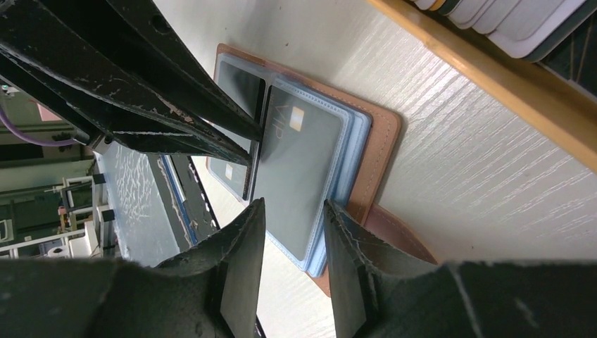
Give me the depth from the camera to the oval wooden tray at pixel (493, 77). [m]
0.062 metres

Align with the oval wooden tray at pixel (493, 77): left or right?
Right

